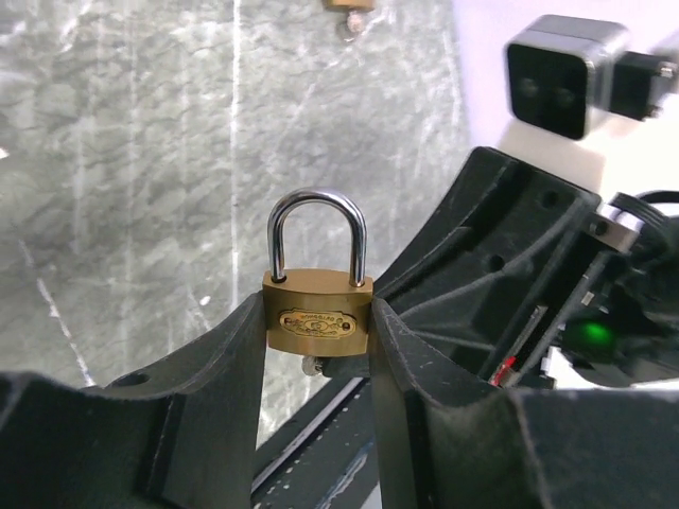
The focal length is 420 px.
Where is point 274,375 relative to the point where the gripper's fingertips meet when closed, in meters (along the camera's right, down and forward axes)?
(-0.047, 0.082, 0.197)

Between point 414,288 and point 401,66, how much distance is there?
0.39 metres

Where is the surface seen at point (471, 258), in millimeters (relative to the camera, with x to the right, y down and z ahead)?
(56, 0, 175)

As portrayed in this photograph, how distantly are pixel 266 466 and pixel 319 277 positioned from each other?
0.27m

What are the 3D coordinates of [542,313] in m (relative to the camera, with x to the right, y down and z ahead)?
(0.091, 0.025, 0.184)

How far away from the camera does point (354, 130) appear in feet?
1.38

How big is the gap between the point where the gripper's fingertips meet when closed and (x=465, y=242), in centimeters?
7.5

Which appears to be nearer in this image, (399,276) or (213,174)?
(399,276)

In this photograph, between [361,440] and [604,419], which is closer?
[604,419]

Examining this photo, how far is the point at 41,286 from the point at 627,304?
313 millimetres

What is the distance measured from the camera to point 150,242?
0.863ft

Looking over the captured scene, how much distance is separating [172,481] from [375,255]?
39.7 cm

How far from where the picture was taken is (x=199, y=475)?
70 mm

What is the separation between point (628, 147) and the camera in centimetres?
17.6

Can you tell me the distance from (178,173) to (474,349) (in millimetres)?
215

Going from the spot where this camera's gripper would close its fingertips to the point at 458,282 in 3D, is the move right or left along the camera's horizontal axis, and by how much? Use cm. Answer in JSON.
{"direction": "right", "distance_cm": 5.6}

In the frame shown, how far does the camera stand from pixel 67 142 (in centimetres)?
22.6

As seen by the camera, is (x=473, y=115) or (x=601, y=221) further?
(x=473, y=115)

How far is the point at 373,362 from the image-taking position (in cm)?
11.5

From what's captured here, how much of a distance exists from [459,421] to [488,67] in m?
0.70

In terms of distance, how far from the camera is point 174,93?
273 millimetres

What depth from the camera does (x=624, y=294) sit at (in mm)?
216

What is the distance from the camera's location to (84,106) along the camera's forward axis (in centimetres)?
23.2

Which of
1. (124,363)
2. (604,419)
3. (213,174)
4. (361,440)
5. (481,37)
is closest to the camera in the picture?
(604,419)

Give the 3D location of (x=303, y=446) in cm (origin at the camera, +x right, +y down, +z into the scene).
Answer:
(-3.1, 17.4, 37.8)

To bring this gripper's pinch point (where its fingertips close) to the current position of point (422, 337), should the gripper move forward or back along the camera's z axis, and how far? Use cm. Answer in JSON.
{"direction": "forward", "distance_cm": 2.8}

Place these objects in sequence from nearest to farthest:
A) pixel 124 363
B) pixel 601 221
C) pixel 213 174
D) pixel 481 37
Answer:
pixel 601 221 < pixel 124 363 < pixel 213 174 < pixel 481 37
